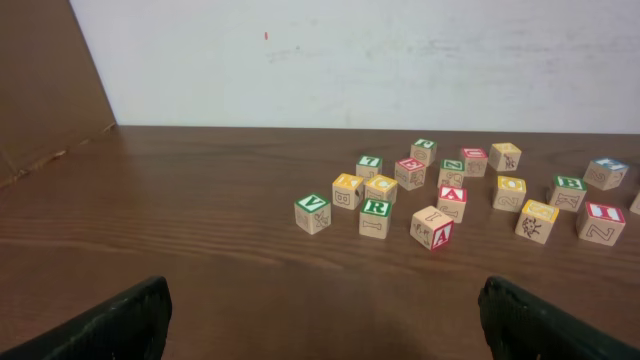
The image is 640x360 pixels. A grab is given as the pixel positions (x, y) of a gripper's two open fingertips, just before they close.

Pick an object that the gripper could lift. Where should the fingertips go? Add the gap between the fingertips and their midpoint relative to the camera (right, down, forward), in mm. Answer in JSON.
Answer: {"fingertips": [[406, 222], [455, 248]], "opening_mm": 59, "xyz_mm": [113, 57, 343]}

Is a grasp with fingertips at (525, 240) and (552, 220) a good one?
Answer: Yes

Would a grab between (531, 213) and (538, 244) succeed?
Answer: Yes

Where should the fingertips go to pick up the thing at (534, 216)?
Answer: [[509, 218], [561, 237]]

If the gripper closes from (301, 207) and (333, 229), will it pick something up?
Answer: Yes

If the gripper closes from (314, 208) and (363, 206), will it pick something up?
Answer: No

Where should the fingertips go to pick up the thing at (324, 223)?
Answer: [[287, 219], [339, 220]]

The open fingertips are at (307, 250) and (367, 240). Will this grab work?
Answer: No

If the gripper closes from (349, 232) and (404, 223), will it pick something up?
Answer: Yes

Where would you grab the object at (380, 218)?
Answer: [[352, 219], [398, 228]]

